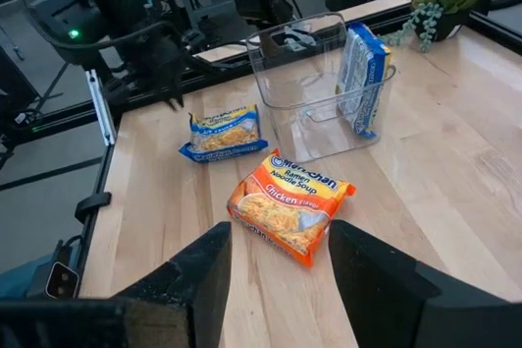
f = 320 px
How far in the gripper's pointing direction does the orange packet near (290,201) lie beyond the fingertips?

About 25.0 cm.

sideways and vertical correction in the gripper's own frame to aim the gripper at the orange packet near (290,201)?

Right: 3.9 cm, down: 10.2 cm.

